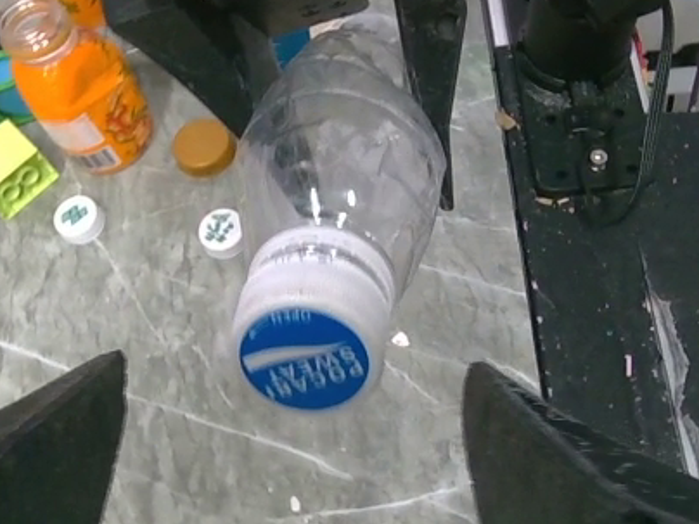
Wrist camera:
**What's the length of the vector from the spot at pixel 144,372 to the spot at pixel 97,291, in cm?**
6.5cm

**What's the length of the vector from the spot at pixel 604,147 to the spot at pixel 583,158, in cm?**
1.4cm

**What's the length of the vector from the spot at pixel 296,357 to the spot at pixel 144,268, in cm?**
31.8cm

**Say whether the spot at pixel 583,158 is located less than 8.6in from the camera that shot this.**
no

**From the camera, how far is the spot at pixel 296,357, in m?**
0.124m

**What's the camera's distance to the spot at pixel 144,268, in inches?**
16.5in

